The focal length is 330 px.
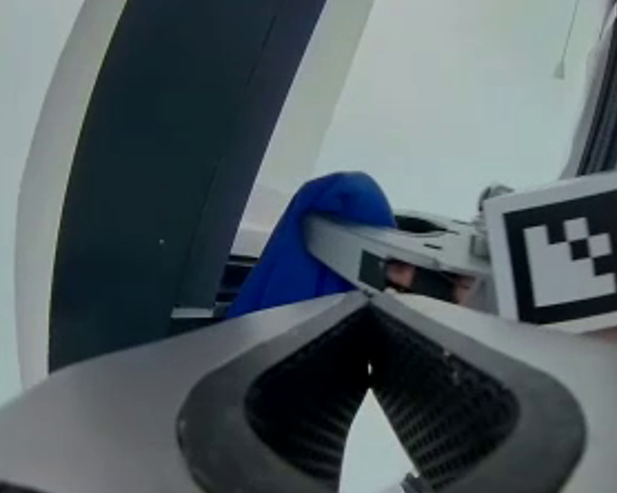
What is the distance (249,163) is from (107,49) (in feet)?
0.378

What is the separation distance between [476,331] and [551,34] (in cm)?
65.8

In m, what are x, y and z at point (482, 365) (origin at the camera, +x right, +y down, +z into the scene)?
(0.036, 0.028, 0.070)

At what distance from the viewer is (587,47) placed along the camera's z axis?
50.0cm

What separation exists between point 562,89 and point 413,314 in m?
0.725

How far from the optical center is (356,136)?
356 mm

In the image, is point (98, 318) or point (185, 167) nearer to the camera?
point (185, 167)

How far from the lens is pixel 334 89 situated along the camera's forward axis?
314 mm

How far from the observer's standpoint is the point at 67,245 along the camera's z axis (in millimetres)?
177

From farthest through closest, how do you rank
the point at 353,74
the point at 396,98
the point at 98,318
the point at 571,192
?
1. the point at 396,98
2. the point at 353,74
3. the point at 98,318
4. the point at 571,192

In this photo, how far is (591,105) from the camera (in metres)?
0.571

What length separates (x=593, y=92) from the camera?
0.559 meters

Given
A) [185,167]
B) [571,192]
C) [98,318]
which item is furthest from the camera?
[98,318]

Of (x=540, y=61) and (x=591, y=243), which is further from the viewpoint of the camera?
(x=540, y=61)

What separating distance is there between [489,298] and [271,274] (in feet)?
0.465

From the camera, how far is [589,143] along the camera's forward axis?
60.2 cm

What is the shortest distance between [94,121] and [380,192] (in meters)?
0.173

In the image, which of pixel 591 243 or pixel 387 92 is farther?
pixel 387 92

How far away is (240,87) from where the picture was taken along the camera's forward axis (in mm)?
179

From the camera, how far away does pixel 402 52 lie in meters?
0.325

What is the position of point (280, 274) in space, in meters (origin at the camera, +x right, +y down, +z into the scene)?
(-0.019, 0.019, 0.239)

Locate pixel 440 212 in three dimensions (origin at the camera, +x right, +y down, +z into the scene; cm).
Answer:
(20.0, -4.5, 49.1)

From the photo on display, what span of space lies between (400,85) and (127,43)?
303 millimetres
